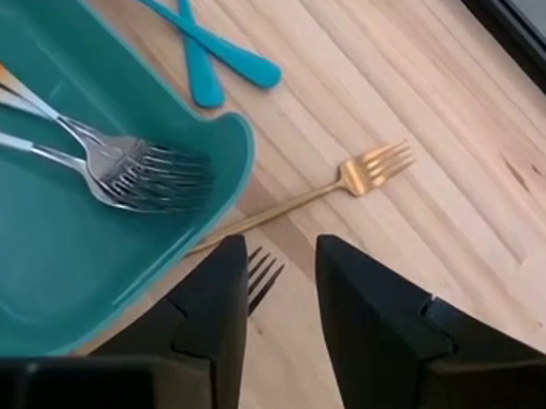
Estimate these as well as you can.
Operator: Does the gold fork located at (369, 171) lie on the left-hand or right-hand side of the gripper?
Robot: Going by the photo, right.
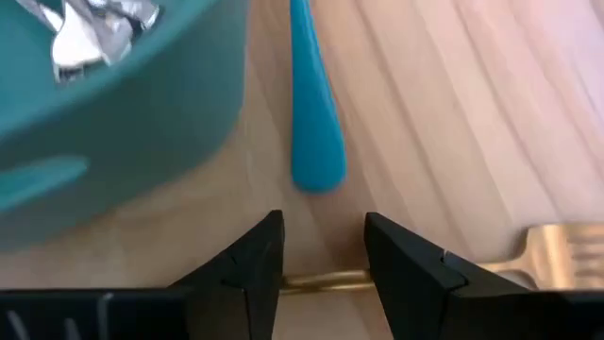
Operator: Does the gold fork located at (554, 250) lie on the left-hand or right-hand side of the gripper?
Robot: Going by the photo, right.
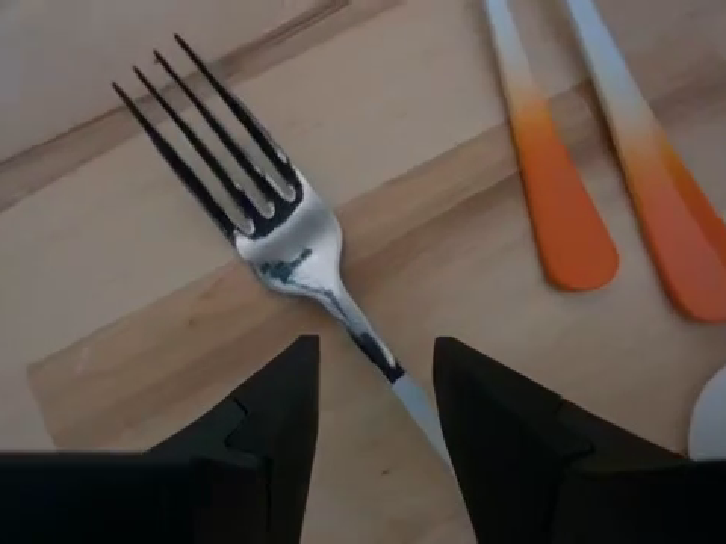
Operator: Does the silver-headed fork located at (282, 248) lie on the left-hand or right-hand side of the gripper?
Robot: Going by the photo, left.
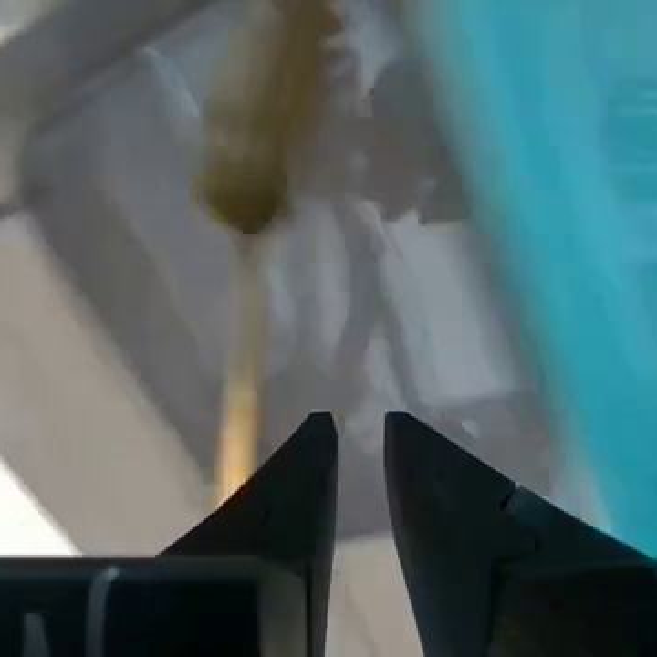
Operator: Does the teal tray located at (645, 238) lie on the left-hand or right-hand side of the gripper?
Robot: Going by the photo, right.
